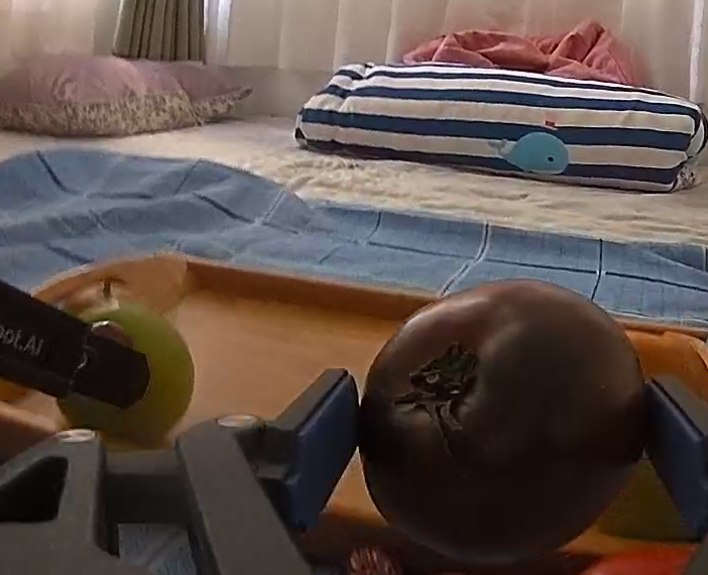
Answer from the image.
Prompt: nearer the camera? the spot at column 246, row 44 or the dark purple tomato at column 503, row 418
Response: Checking the spot at column 246, row 44 against the dark purple tomato at column 503, row 418, the one with less depth is the dark purple tomato at column 503, row 418.

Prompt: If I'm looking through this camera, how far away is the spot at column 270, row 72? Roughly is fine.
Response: Relative to the camera, the spot at column 270, row 72 sits at a depth of 190 cm.

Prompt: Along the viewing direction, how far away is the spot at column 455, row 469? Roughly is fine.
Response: By my estimate, the spot at column 455, row 469 is 12 cm from the camera.

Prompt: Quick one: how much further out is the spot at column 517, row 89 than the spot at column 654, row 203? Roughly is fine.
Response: The camera's distance to the spot at column 517, row 89 is greater than its distance to the spot at column 654, row 203 by 19 cm.

